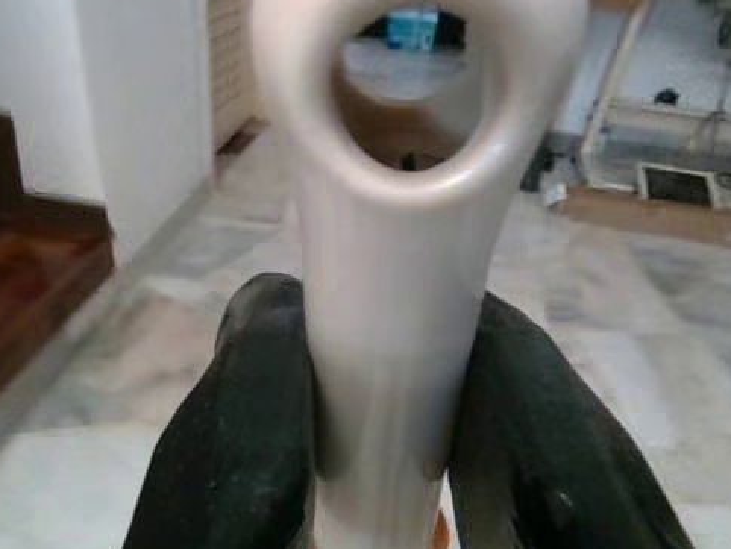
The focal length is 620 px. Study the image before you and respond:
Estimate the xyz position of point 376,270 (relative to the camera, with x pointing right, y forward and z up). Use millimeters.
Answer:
(1, 63, 0)

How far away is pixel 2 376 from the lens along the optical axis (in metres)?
0.96

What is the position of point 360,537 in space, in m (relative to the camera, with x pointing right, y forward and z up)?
(-0.001, 0.093, -0.040)

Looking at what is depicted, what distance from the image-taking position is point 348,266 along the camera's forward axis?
2.53 inches

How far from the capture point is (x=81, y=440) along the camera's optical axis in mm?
1014

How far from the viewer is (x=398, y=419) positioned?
7.7 cm

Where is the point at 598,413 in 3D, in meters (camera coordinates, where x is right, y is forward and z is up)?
(0.026, 0.070, -0.015)

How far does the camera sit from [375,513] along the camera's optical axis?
3.52 inches

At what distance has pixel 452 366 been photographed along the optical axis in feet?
0.25

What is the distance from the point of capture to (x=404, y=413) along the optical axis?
0.251 feet

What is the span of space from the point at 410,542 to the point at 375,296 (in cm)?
5.1

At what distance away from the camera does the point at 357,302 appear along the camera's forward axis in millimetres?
66

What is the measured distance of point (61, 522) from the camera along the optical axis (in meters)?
0.90
